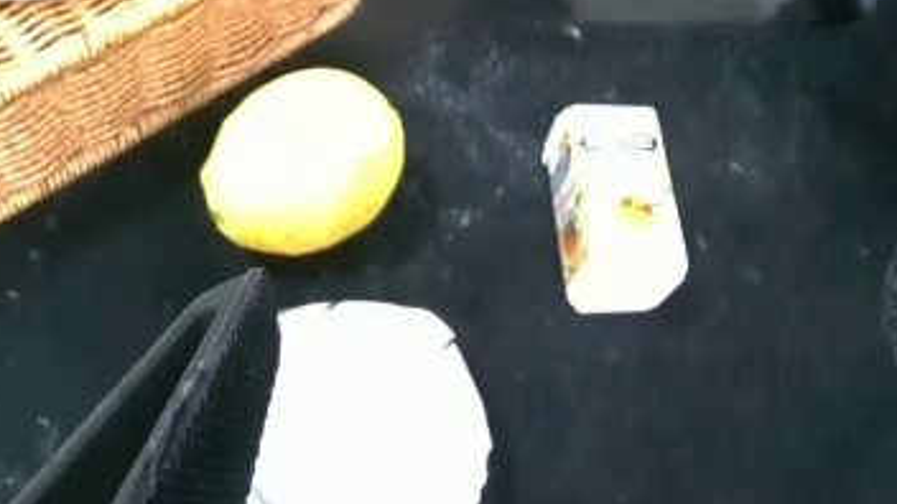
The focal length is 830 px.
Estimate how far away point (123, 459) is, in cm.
8.8
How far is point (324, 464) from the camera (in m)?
0.291
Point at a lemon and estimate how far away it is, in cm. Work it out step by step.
Location: (307, 161)
Opposite edges: (229, 239), (377, 91)
Span in pixels = sqrt((377 - 229)^2 + (239 - 91)^2) = 209 px
Actual span: about 7.9 cm
Distance = focal length * actual span / span in pixels = 830 * 7.9 / 209 = 31.4 cm
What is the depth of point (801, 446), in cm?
35.3
